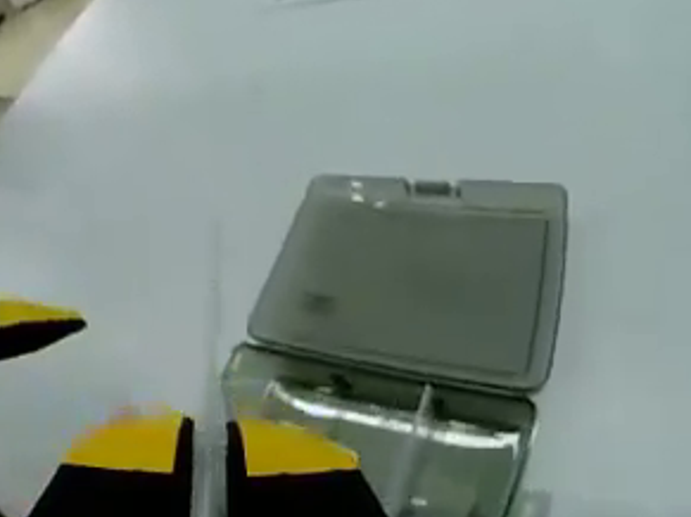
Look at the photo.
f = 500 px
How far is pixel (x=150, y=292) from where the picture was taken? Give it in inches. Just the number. 14.2
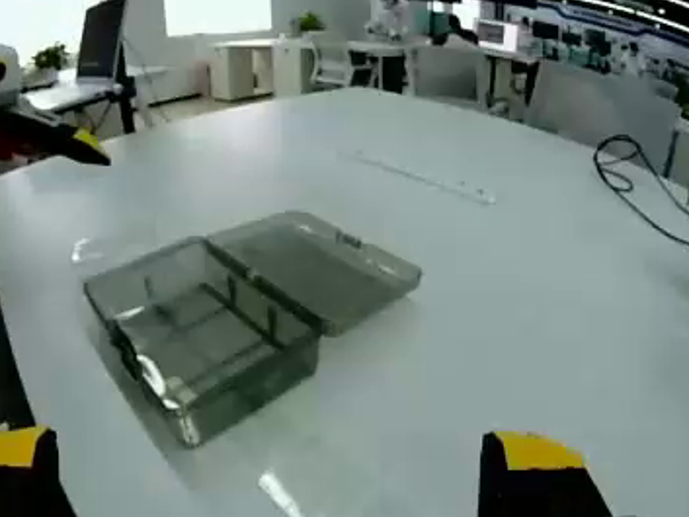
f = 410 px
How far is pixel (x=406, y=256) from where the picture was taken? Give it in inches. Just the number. 16.7
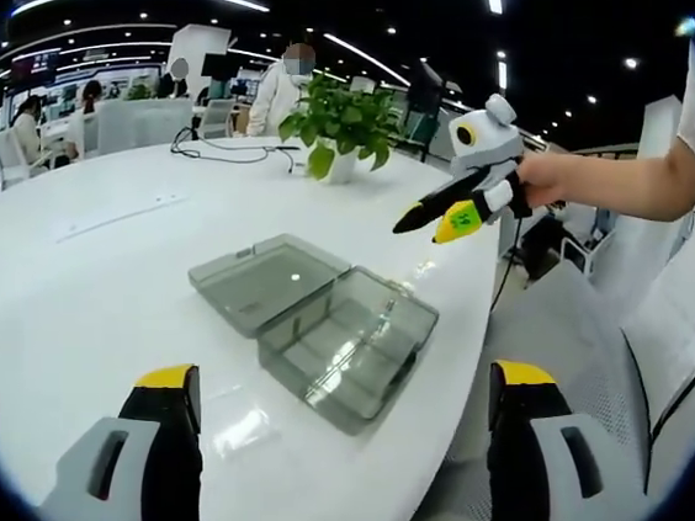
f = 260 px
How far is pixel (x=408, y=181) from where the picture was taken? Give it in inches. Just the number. 39.7
